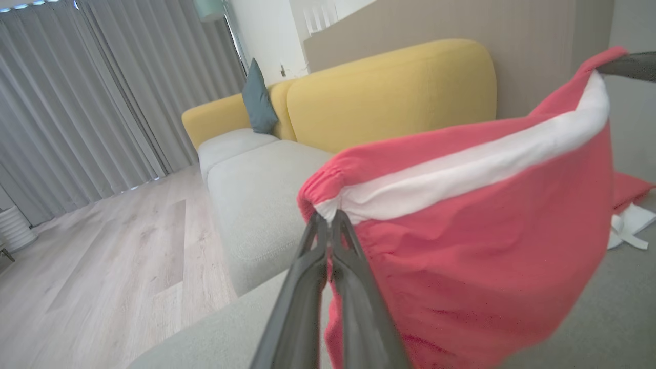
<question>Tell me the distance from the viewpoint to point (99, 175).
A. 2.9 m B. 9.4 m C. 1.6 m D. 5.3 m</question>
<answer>A</answer>
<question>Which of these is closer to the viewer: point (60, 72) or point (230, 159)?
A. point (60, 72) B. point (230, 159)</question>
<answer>B</answer>
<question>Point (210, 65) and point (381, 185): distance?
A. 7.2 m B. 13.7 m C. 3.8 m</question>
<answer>C</answer>
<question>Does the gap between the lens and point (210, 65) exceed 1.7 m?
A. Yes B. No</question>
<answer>A</answer>
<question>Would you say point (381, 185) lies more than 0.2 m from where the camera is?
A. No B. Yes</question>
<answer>A</answer>
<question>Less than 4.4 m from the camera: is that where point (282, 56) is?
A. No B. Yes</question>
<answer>B</answer>
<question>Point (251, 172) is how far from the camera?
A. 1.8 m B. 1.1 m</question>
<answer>B</answer>
